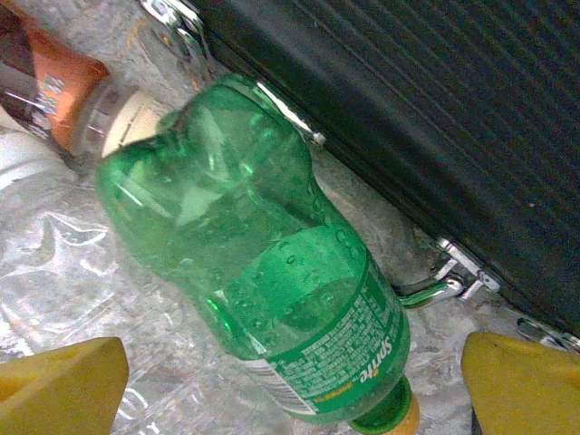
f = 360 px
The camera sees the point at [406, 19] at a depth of 3.9 inches.
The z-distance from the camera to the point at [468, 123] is 4.0 inches.
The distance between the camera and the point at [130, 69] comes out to 5.9 inches.
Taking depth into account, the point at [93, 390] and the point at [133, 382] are 3.8 inches apart.
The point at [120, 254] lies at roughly 6.2 inches from the camera.
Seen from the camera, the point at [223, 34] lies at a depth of 4.1 inches.
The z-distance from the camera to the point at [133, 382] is 6.4 inches.
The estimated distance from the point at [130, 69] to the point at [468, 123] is 5.3 inches.
